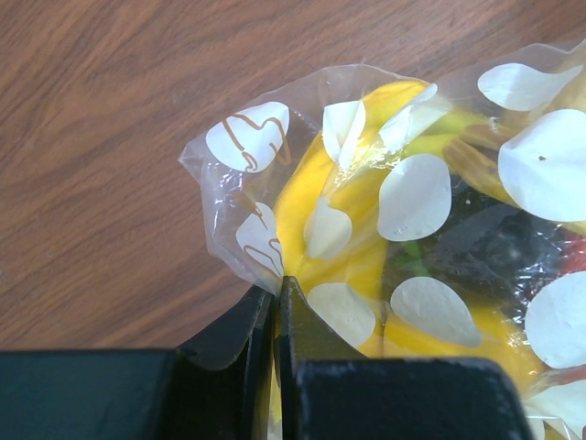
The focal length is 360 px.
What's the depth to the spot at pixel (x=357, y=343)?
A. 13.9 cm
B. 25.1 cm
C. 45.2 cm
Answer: A
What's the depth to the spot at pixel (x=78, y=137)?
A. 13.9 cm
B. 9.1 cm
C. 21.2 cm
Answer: C
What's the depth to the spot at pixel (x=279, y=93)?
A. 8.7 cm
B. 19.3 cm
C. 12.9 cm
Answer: B
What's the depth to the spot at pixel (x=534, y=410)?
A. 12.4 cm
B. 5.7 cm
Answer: A
